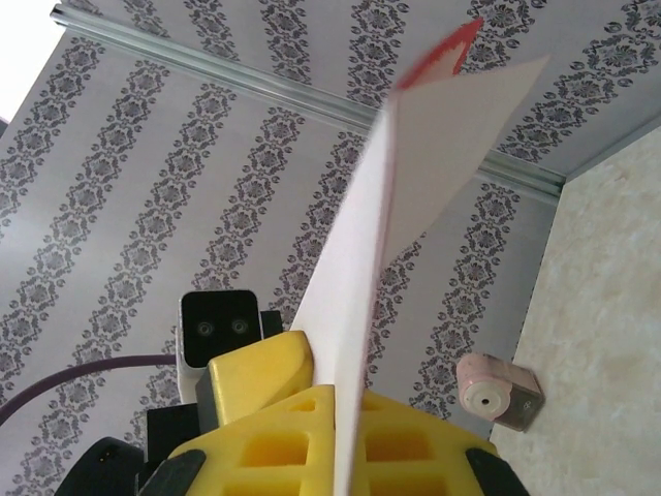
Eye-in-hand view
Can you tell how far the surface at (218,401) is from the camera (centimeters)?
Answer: 13.1 cm
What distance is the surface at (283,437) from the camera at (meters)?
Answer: 0.071 m
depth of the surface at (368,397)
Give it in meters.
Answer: 0.083 m
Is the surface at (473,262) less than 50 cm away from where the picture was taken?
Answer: no
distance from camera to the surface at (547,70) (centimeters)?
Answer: 48.4 cm
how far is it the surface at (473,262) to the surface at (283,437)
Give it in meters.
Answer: 0.664 m
